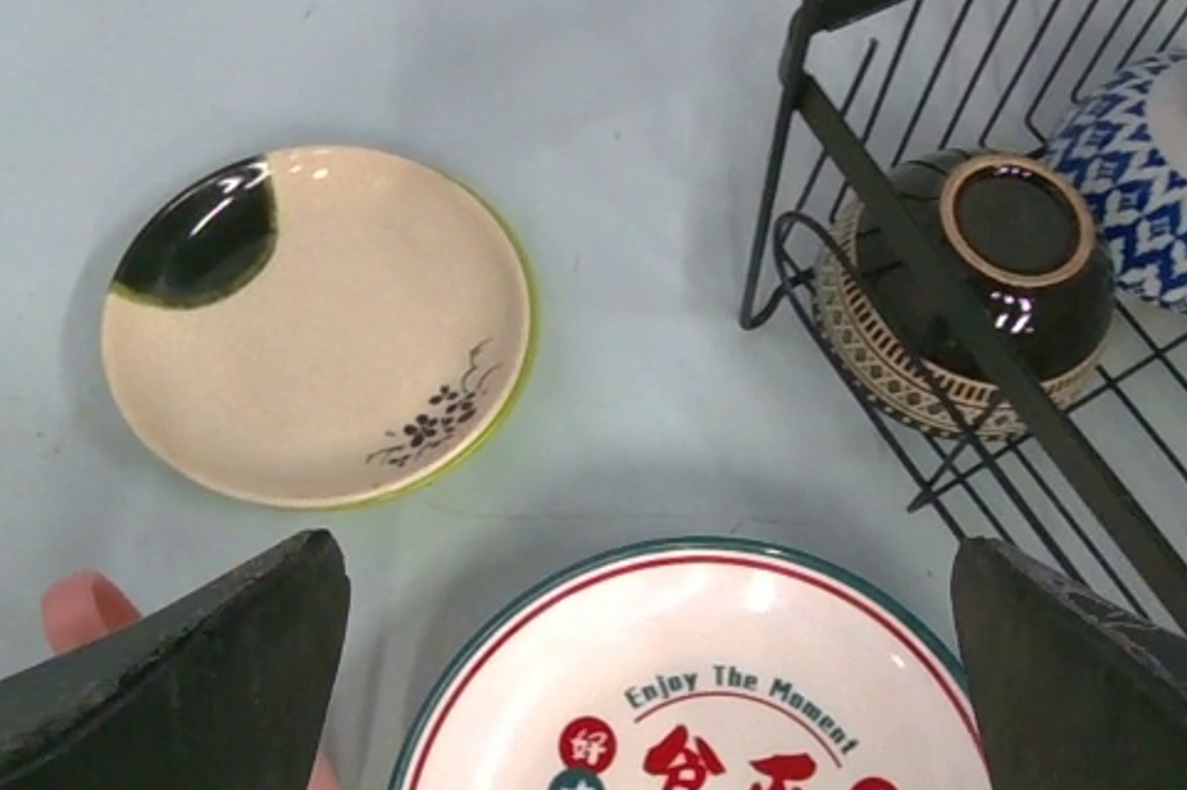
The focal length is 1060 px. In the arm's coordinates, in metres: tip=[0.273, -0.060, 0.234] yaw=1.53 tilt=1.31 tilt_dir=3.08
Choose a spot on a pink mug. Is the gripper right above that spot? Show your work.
Pink mug: pixel (85, 608)
Where the gripper would land: (595, 766)
Error right in the picture ≈ -0.136 m
Error up in the picture ≈ 0.030 m
Picture right, in the arm's axes = (cos(yaw), sin(yaw)) = (cos(1.53), sin(1.53)) = (0.041, 0.999)
Picture up, in the arm's axes = (-sin(yaw), cos(yaw)) = (-0.999, 0.041)
Move = error right × picture right + error up × picture up = -0.136 × (0.041, 0.999) + 0.030 × (-0.999, 0.041) = (-0.036, -0.135) m
Target = tip + move = (0.273, -0.060) + (-0.036, -0.135) = (0.237, -0.195) m
Length of the move = √((-0.036)² + (-0.135)²) = 0.140 m
Lined up (within 0.02 m)? 0.140 ≥ 0.02, so no
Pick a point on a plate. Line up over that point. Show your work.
Plate: pixel (319, 302)
Where the gripper would land: (595, 766)
Error right in the picture ≈ -0.108 m
Error up in the picture ≈ 0.173 m
Picture right, in the arm's axes = (cos(yaw), sin(yaw)) = (cos(1.53), sin(1.53)) = (0.041, 0.999)
Picture up, in the arm's axes = (-sin(yaw), cos(yaw)) = (-0.999, 0.041)
Move = error right × picture right + error up × picture up = -0.108 × (0.041, 0.999) + 0.173 × (-0.999, 0.041) = (-0.177, -0.101) m
Target = tip + move = (0.273, -0.060) + (-0.177, -0.101) = (0.096, -0.161) m
Length of the move = √((-0.177)² + (-0.101)²) = 0.204 m
Lined up before the move (within 0.02 m)? 0.204 ≥ 0.02, so no
